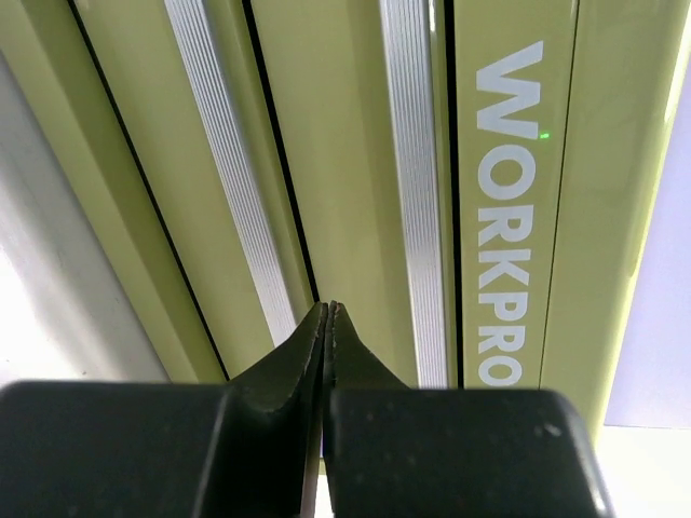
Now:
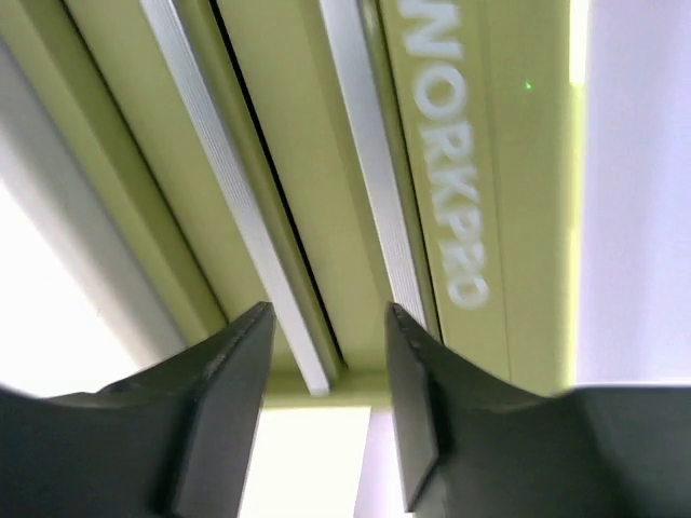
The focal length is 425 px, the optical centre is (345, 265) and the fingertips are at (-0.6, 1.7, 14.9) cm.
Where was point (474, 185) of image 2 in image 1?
[527, 267]
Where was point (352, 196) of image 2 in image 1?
[383, 268]
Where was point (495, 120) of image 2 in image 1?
[561, 206]
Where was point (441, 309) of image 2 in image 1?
[467, 386]
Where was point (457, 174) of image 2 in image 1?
[509, 255]
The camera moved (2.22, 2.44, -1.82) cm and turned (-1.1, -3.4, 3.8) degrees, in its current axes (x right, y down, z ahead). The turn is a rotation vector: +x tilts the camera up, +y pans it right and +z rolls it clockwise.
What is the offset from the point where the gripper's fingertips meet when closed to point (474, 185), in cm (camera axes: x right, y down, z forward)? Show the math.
In image 1: (527, 267)
Lens distortion: small
Without the rotation = (527, 267) rotated by (1.1, 3.4, -3.8) degrees = (557, 246)
Parallax in x = 557 - 474 = 83 px
Pixels from centre = 557 - 345 = 212 px
Depth = (focal length * move right - pixels from centre * move ahead) / parallax = (425 * 2.22 - 212 * (-1.82)) / 83 = (943.5 - (-385.84)) / 83 = 1329.34 / 83 = 16.0 cm
Right of the camera = (x - centre x) * depth / focal length = (474 - 345) * 16.0 / 425 = 4.9 cm
Down from the camera = (y - centre y) * depth / focal length = (185 - 265) * 16.0 / 425 = -3.0 cm
Offset = (right, down, depth) - fingertips = (4.9, -3.0, 16.0) - (-0.6, 1.7, 14.9) = (5.5, -4.7, 1.1) cm
Would closing now pinch that exact spot? no
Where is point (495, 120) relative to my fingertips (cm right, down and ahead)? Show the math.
In image 1: (561, 206)
Lens distortion: small
Without the rotation = (561, 206) rotated by (1.1, 3.4, -3.8) degrees = (590, 180)
Parallax in x = 590 - 495 = 95 px
Pixels from centre = 590 - 345 = 245 px
Depth = (focal length * move right - pixels from centre * move ahead) / parallax = (425 * 2.22 - 245 * (-1.82)) / 95 = (943.5 - (-445.9)) / 95 = 1389.4 / 95 = 14.6 cm
Right of the camera = (x - centre x) * depth / focal length = (495 - 345) * 14.6 / 425 = 5.2 cm
Down from the camera = (y - centre y) * depth / focal length = (120 - 265) * 14.6 / 425 = -5.0 cm
Offset = (right, down, depth) - fingertips = (5.2, -5.0, 14.6) - (-0.6, 1.7, 14.9) = (5.8, -6.7, -0.3) cm
Would closing now pinch that exact spot? no
